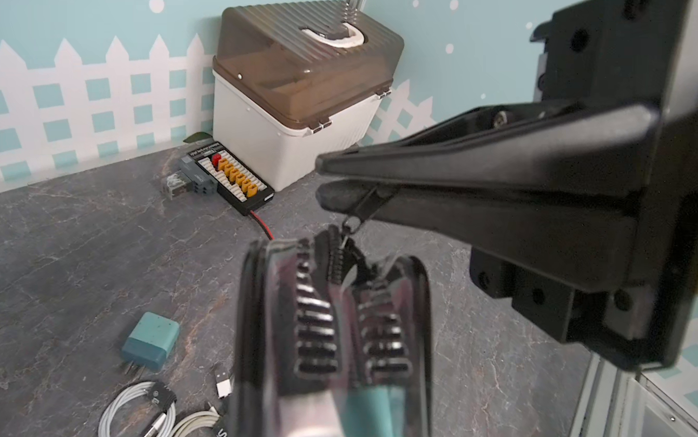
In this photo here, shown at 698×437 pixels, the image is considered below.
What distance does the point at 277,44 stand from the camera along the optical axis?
0.470 metres

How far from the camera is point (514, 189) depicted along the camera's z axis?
0.303ft

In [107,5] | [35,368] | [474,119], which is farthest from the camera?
[107,5]

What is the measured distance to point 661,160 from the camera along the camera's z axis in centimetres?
8.7

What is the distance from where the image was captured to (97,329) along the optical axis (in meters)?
0.358

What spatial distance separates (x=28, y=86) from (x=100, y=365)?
339 mm

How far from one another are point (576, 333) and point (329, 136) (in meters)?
0.537

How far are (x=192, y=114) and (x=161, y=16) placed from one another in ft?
0.552

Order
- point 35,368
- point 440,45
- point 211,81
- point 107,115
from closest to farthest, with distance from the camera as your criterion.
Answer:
point 35,368
point 107,115
point 211,81
point 440,45

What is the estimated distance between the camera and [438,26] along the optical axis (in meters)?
0.657

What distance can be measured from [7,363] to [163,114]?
40.2 centimetres

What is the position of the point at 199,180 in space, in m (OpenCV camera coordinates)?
(-0.233, -0.056, 0.523)

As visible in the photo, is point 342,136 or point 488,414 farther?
point 342,136

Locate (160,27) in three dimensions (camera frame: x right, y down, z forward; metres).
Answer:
(-0.275, -0.260, 0.490)

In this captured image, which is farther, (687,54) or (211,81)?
(211,81)

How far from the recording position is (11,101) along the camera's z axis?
0.404 m

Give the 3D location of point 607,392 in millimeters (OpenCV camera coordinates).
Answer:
(400, 255, 575)

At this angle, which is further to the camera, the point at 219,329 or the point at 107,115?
the point at 107,115

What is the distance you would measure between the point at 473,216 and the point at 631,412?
676 millimetres

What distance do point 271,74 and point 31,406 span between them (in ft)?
1.447

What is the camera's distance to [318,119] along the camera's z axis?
0.540 meters

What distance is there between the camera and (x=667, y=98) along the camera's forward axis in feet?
0.276

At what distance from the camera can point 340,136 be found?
0.667 meters
